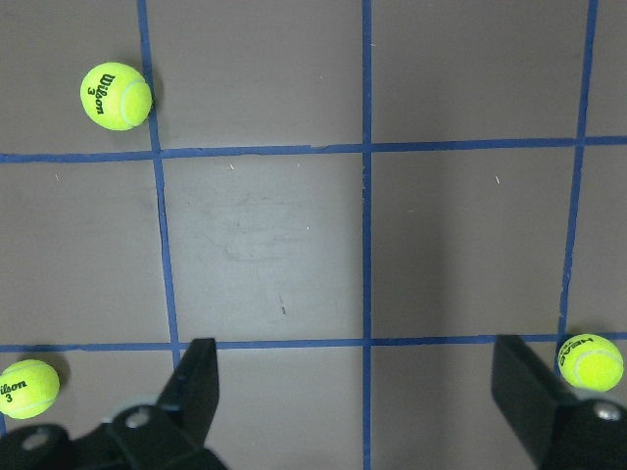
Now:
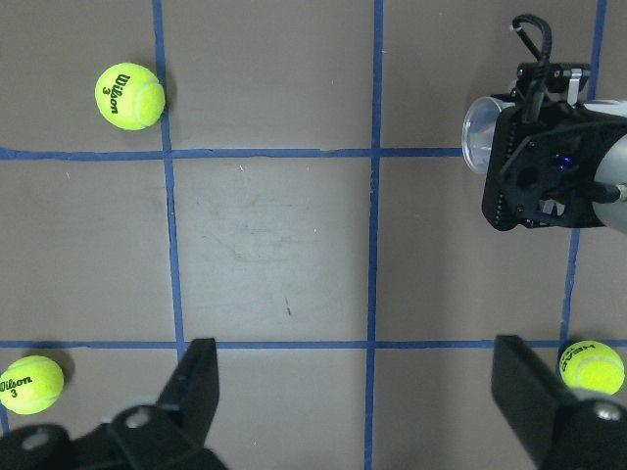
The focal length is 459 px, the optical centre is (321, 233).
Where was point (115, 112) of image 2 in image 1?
[100, 112]
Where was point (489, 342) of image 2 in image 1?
[486, 337]
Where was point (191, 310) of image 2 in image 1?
[185, 311]
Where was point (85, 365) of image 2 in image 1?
[81, 368]
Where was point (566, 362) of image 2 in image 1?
[564, 356]
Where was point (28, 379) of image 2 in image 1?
[23, 383]
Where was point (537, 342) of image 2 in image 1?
[535, 336]
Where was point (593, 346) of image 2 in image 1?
[591, 339]
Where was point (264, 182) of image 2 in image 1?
[254, 180]
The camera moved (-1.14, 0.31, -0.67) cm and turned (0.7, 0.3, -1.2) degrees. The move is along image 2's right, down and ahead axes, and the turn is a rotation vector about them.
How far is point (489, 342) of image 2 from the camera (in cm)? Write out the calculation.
In image 1: (486, 337)
Lens distortion: small
Corrected for the turn = (486, 337) rotated by (-0.7, -0.3, 1.2) degrees = (481, 346)
Shift in x = 481 − 489 = -8 px, too small to triangulate
Estimated depth ≈ 57.0 cm
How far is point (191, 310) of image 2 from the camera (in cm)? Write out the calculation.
In image 1: (185, 311)
Lens distortion: small
Corrected for the turn = (185, 311) rotated by (-0.7, -0.3, 1.2) degrees = (180, 314)
Shift in x = 180 − 191 = -11 px
Pixels from centre = 180 − 321 = -141 px
Depth = (focal length × move right − pixels from centre × move ahead) ÷ shift = (459 × (-1.14) − (-141) × (-0.67)) ÷ (-11) = (-523.26 − 94.47) ÷ (-11) = -617.73 ÷ (-11) = 56.2 cm
